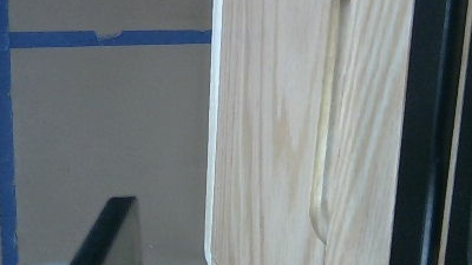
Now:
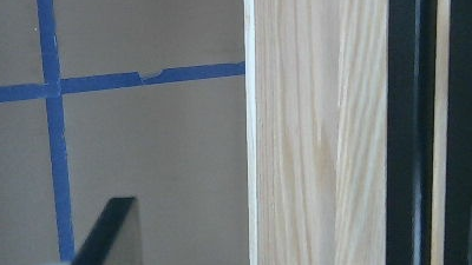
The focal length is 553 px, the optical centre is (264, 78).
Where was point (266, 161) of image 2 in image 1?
[225, 136]
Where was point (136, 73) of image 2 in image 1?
[93, 32]
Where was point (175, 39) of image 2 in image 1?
out of view
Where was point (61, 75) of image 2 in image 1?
[10, 28]
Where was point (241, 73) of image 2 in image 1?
[205, 41]
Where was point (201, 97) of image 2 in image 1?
[162, 63]
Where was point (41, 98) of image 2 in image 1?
out of view
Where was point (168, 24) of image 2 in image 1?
out of view
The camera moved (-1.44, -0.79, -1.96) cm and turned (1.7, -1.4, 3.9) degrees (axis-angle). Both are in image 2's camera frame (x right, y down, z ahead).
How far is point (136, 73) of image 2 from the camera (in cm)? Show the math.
Match in image 1: (93, 32)
Lens distortion: small
With the camera's turn undone = (93, 32) rotated by (-1.7, 1.4, -3.9) degrees = (106, 60)
Shift in x = 106 - 136 = -30 px
Pixels from centre = 106 - 264 = -158 px
Depth = (focal length × move right - pixels from centre × move ahead) / shift = (553 × (-1.44) - (-158) × (-1.96)) / (-30) = (-796.32 - 309.68) / (-30) = -1106 / (-30) = 36.9 cm
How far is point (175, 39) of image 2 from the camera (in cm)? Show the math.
Match in image 1: out of view, so can't triangulate
Depth ≈ 37.3 cm
